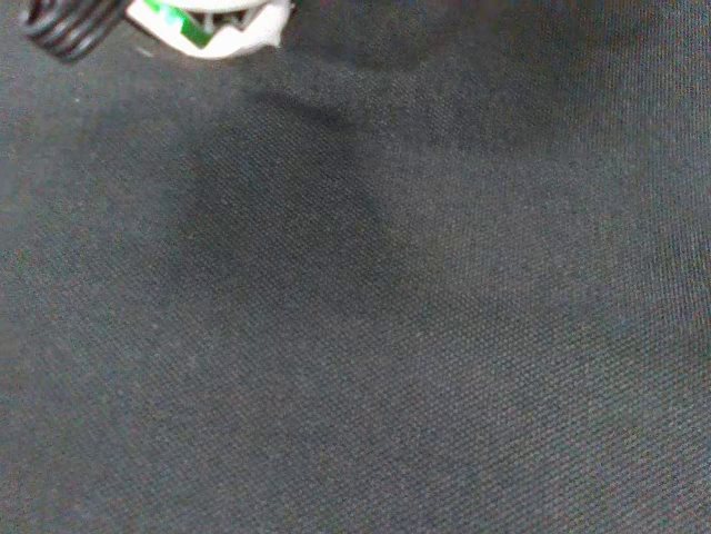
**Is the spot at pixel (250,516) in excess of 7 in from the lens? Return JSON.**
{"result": false}

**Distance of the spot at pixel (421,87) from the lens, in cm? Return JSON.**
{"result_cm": 13.2}

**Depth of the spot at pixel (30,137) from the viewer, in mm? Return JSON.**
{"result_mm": 126}

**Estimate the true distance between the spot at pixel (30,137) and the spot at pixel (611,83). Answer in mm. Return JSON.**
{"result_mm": 110}

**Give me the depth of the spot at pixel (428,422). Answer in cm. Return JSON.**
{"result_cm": 10.3}

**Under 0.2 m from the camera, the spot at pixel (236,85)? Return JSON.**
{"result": true}

